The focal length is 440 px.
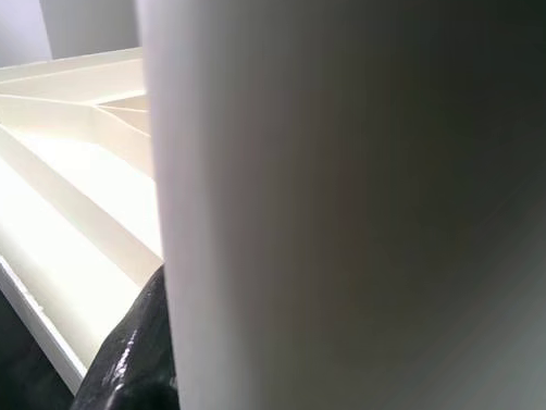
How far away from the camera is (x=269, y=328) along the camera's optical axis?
0.057 m

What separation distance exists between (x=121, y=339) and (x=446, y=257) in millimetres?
47

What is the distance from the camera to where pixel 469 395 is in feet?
0.201

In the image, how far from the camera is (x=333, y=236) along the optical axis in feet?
0.167

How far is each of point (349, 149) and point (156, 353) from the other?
4.1 centimetres

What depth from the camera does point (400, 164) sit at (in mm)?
47

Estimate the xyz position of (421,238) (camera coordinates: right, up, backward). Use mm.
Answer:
(17, -4, -51)

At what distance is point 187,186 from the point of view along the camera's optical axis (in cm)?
5.6

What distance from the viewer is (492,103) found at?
45mm

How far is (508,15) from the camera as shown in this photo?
0.138 feet

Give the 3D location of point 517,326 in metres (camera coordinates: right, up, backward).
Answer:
(0.032, -0.016, -0.058)

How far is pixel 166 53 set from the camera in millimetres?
52

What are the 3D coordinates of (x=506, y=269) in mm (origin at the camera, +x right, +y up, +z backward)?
(28, -8, -54)

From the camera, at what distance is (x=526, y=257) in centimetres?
5.3

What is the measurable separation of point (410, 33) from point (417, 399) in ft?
0.155
